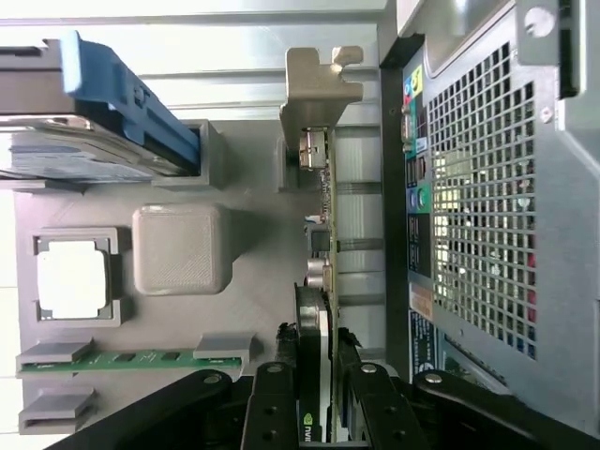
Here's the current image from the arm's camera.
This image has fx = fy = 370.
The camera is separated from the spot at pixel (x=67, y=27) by 0.254 meters.
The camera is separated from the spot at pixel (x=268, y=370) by 0.104 meters.
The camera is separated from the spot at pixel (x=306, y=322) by 0.137 meters.
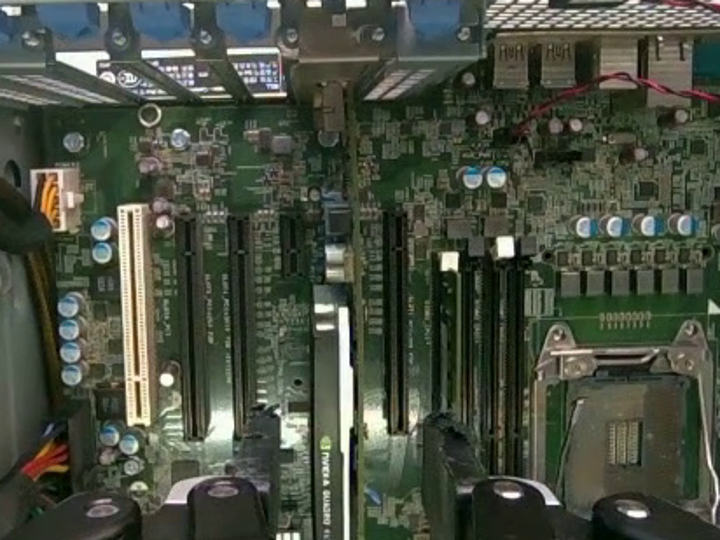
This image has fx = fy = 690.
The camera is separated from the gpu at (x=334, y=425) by 0.214 meters.
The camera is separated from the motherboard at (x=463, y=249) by 0.269 meters.
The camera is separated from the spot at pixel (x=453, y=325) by 0.279 meters.
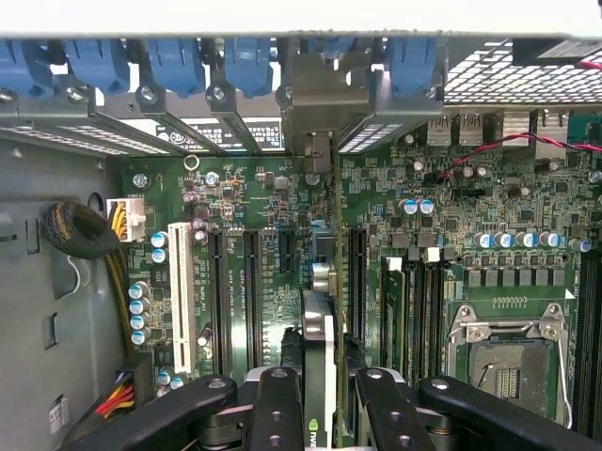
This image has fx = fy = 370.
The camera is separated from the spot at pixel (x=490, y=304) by 0.225 meters.
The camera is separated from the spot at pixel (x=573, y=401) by 0.232 meters.
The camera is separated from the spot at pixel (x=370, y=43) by 0.102 meters.
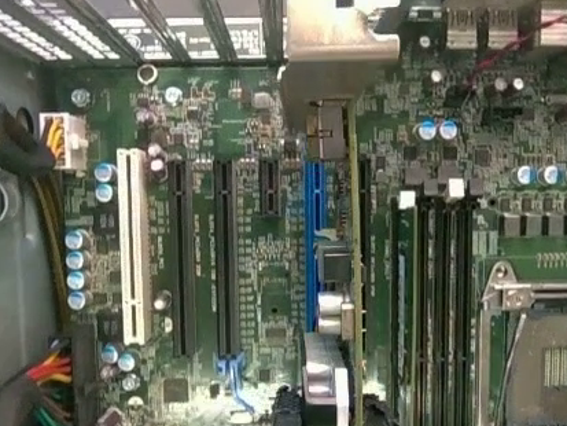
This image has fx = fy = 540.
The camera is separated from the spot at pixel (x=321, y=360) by 0.141 meters.
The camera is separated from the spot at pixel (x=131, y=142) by 0.249 meters.
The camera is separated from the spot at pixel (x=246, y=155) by 0.249 meters.
